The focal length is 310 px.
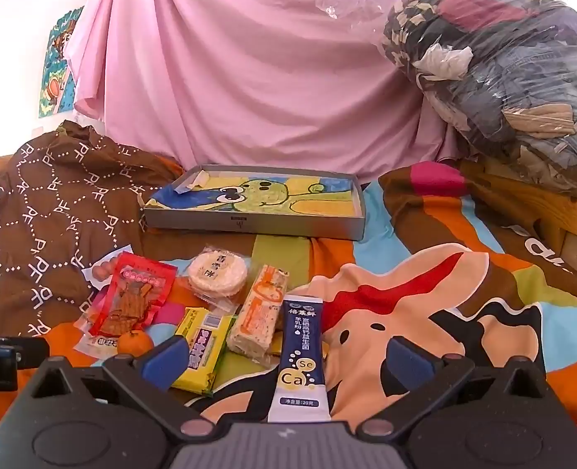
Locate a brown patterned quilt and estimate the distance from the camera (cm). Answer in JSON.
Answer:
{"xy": [27, 225], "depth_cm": 35.9}

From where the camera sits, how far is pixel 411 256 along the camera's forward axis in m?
0.363

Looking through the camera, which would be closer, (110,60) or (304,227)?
(304,227)

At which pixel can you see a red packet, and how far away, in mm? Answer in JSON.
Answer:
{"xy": [135, 302], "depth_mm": 321}

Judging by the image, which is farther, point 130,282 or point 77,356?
point 130,282

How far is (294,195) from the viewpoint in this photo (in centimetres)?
59.7

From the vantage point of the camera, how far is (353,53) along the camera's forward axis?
2.028ft

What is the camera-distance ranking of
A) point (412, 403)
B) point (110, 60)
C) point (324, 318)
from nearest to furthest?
point (412, 403) < point (324, 318) < point (110, 60)

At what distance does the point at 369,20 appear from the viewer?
0.507 meters

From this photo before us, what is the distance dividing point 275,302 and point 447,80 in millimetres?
467

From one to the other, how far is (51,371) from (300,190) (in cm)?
57.7

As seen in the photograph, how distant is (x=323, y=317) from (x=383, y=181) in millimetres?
278

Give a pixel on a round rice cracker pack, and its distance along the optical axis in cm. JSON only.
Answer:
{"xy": [217, 275], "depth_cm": 35.5}

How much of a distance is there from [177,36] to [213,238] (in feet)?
1.797

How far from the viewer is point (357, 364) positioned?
0.225 meters

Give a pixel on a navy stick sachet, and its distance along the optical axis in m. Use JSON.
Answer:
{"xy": [300, 358], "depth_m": 0.245}

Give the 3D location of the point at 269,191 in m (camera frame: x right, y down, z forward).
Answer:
(-0.037, -0.085, 0.611)

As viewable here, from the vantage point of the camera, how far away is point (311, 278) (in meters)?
0.385

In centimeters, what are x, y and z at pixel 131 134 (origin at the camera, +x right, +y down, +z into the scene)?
(-37.4, -25.0, 65.0)

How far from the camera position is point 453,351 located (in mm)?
203

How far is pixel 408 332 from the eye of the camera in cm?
25.3

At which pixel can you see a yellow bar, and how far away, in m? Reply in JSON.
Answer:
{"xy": [202, 351], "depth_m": 0.249}

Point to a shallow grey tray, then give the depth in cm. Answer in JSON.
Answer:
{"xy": [252, 223], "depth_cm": 44.3}
